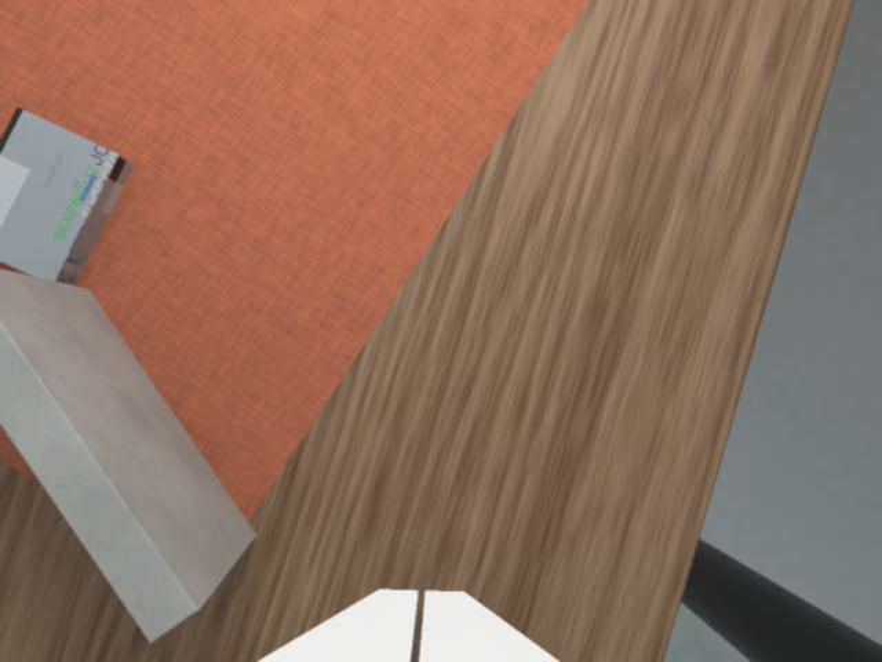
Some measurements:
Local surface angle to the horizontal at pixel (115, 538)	0 deg
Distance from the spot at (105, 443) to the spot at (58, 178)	0.182 meters
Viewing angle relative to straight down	4 deg
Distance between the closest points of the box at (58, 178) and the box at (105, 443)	0.005 meters
